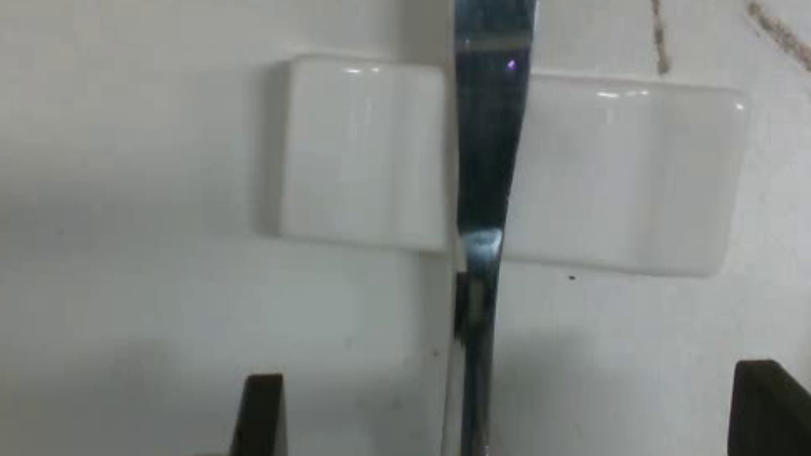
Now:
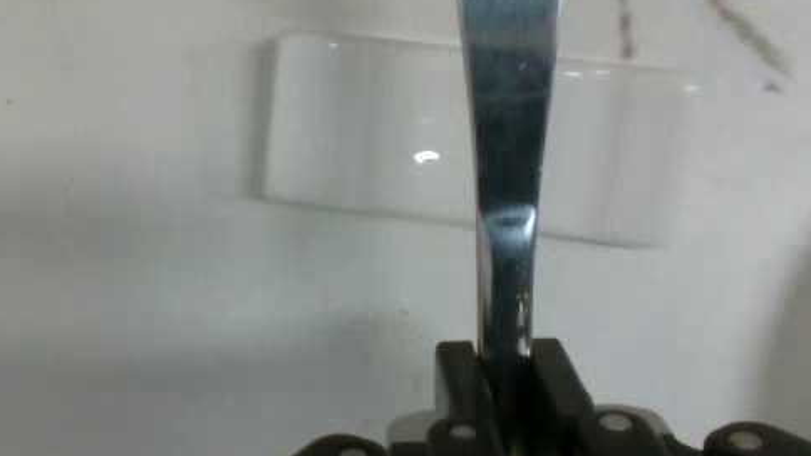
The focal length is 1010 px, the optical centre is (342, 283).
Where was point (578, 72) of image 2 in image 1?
[614, 93]
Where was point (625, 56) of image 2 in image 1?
[661, 72]
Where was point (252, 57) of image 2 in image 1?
[260, 84]
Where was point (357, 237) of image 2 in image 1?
[380, 273]
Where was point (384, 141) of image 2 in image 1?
[409, 172]
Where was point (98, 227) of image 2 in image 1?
[98, 271]
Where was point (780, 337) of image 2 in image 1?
out of view
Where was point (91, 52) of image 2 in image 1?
[84, 83]
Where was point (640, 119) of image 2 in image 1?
[686, 142]
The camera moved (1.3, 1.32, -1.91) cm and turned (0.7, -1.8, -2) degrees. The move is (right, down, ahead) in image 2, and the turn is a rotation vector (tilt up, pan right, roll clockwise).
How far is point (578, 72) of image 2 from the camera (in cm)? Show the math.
Match in image 1: (614, 93)
Lens distortion: small
Corrected for the turn = (614, 93) rotated by (-0.7, 1.8, 2) degrees = (654, 114)
Parallax in x = 654 - 578 = 76 px
Pixels from centre = 654 - 342 = 312 px
Depth = (focal length × move right - pixels from centre × move ahead) / parallax = (1010 × 1.3 - 312 × (-1.91)) / 76 = (1313 - (-595.92)) / 76 = 1908.92 / 76 = 25.1 cm
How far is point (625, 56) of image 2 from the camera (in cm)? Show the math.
Match in image 1: (661, 72)
Lens distortion: small
Corrected for the turn = (661, 72) rotated by (-0.7, 1.8, 2) degrees = (702, 95)
Parallax in x = 702 - 625 = 77 px
Pixels from centre = 702 - 342 = 360 px
Depth = (focal length × move right - pixels from centre × move ahead) / parallax = (1010 × 1.3 - 360 × (-1.91)) / 77 = (1313 - (-687.6)) / 77 = 2000.6 / 77 = 26.0 cm
